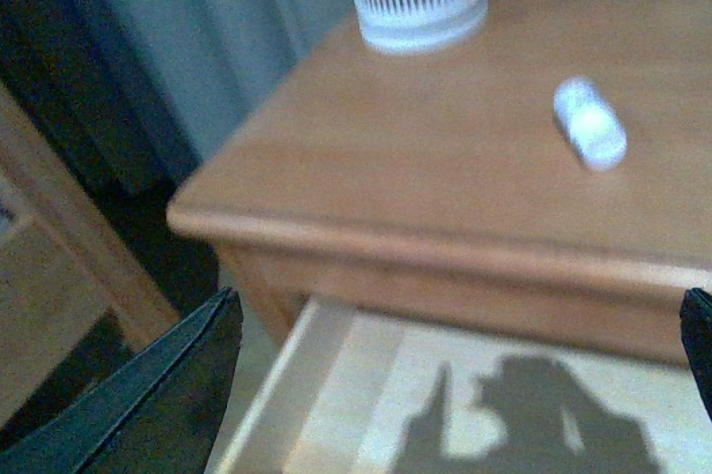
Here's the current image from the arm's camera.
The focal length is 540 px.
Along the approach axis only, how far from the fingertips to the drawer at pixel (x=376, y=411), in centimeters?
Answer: 19.1 cm ahead.
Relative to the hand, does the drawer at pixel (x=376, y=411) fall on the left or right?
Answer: My answer: left.
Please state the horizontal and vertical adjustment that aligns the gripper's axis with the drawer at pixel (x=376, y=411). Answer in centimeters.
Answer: It's 3.7 cm left and 27.9 cm down.
